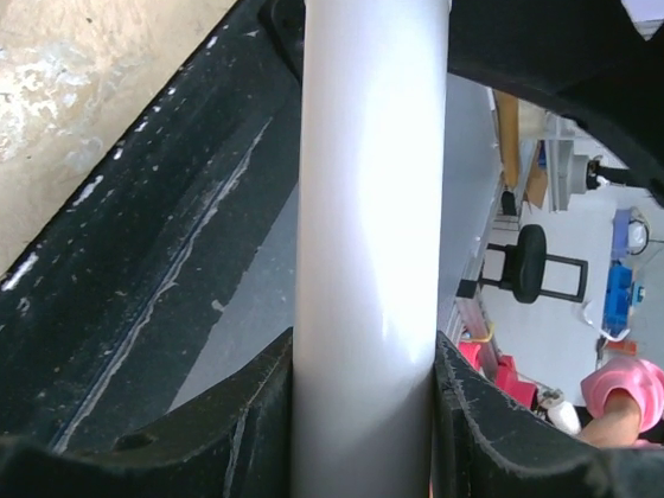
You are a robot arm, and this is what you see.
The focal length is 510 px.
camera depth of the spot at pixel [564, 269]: 253 centimeters
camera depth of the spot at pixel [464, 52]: 14 centimeters
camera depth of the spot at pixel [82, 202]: 24 centimeters
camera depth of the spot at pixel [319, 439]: 10 centimeters
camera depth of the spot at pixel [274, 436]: 10 centimeters
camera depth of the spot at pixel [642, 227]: 278 centimeters
